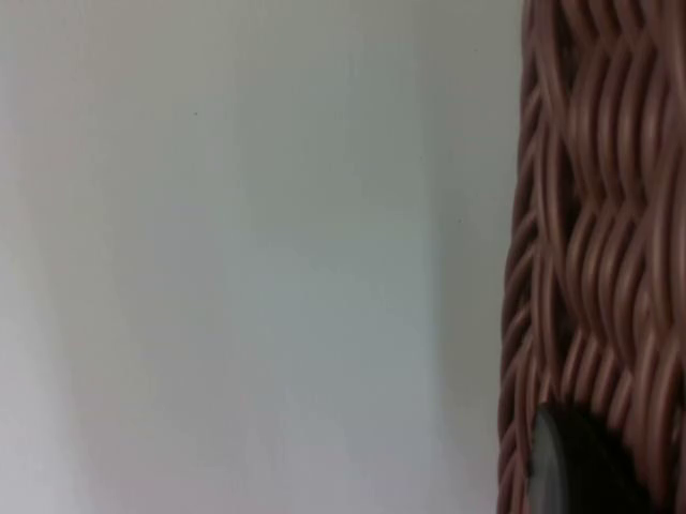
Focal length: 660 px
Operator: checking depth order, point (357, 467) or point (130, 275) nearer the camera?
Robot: point (130, 275)
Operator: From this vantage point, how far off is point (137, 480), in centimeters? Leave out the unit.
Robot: 24.4
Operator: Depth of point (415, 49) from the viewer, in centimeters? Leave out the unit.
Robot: 26.4
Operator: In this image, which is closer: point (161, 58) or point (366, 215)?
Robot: point (161, 58)
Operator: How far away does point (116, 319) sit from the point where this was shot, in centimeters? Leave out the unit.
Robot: 23.3
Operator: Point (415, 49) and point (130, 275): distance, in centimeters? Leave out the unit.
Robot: 14.1
